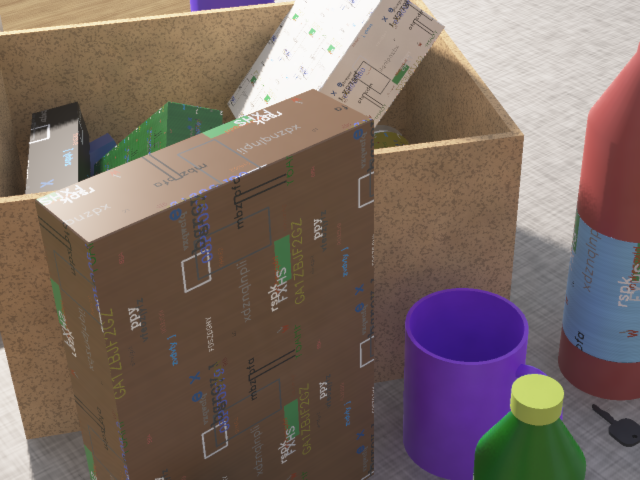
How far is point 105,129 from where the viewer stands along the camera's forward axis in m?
1.07

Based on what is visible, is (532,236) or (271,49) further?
(532,236)

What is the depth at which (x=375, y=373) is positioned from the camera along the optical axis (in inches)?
36.45

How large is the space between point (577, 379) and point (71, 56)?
53.6 cm

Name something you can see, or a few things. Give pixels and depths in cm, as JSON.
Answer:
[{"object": "key", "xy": [621, 428], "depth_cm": 87.5}, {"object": "mug", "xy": [459, 389], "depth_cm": 78.7}]

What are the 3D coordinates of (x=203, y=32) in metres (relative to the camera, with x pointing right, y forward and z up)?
(-0.109, 1.041, 0.194)

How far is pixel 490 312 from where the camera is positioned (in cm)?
84.8

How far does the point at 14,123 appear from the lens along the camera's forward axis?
1052mm

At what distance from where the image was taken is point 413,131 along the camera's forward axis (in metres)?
1.11

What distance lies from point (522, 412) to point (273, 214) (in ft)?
0.60

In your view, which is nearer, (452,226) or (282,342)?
(282,342)

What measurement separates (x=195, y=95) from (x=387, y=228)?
12.38 inches

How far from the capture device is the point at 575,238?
2.841 ft

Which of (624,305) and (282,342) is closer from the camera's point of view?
(282,342)

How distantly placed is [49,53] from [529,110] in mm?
582

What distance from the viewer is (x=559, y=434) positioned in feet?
2.15

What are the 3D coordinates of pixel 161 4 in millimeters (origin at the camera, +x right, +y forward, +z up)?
(-571, 4009, 848)

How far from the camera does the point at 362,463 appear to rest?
2.716 ft
